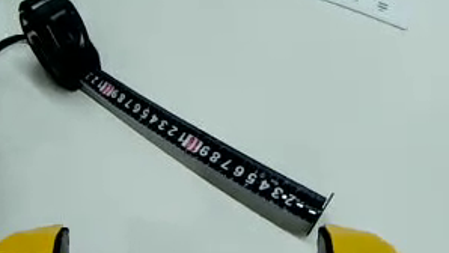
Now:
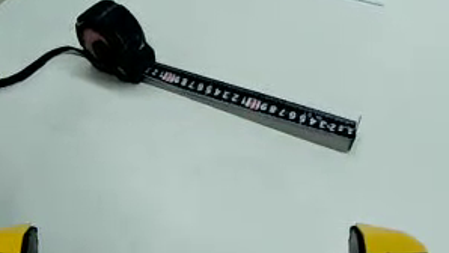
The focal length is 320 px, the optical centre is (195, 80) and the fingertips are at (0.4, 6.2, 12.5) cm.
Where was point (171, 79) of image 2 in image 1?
[108, 91]
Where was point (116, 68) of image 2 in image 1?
[51, 68]
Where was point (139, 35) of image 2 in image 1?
[79, 32]
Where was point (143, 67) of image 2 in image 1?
[83, 71]
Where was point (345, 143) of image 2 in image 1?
[303, 227]
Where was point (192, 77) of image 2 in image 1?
[130, 94]
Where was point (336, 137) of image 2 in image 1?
[292, 217]
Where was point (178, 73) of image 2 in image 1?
[117, 85]
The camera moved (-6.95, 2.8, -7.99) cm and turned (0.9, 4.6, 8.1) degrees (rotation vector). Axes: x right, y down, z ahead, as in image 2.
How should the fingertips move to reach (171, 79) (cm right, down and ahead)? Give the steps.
Match in image 1: (108, 91)
Lens distortion: small
With the camera's turn undone = (108, 91) rotated by (-0.9, -4.6, -8.1) degrees = (83, 111)
Parallax in x = 83 - 171 = -88 px
Pixels from centre = 83 - 195 = -112 px
Depth = (focal length · move right - pixels from centre · move ahead) / parallax = (320 · (-6.95) - (-112) · (-7.99)) / (-88) = (-2224 - 894.88) / (-88) = -3118.88 / (-88) = 35.4 cm
Right of the camera ≈ -2.8 cm
Down from the camera ≈ -0.2 cm
Offset = (right, down, depth) - fingertips = (-2.8, -0.2, 35.4) - (0.4, 6.2, 12.5) = (-3.2, -6.4, 22.9) cm
Between the fingers? no
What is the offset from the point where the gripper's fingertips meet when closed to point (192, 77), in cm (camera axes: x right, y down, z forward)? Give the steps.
Match in image 1: (130, 94)
Lens distortion: small
With the camera's turn undone = (130, 94) rotated by (-0.9, -4.6, -8.1) degrees = (106, 110)
Parallax in x = 106 - 192 = -86 px
Pixels from centre = 106 - 195 = -89 px
Depth = (focal length · move right - pixels from centre · move ahead) / parallax = (320 · (-6.95) - (-89) · (-7.99)) / (-86) = (-2224 - 711.11) / (-86) = -2935.11 / (-86) = 34.1 cm
Right of the camera = (x - centre x) · depth / focal length = (192 - 195) · 34.1 / 320 = -0.3 cm
Down from the camera = (y - centre y) · depth / focal length = (77 - 80) · 34.1 / 320 = -0.3 cm
Offset = (right, down, depth) - fingertips = (-0.3, -0.3, 34.1) - (0.4, 6.2, 12.5) = (-0.7, -6.5, 21.6) cm
Between the fingers? no
